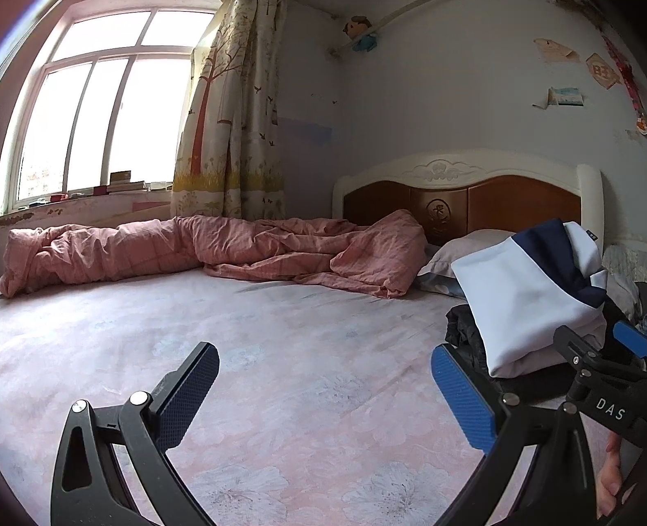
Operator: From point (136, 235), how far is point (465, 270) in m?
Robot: Somewhere around 1.01 m.
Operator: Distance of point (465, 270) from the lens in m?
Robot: It's about 0.36 m away.
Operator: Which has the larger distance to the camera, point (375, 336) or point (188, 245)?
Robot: Point (188, 245) is farther.
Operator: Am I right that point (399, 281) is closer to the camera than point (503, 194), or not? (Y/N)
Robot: Y
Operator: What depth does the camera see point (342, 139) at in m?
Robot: Roughly 1.58 m from the viewpoint.
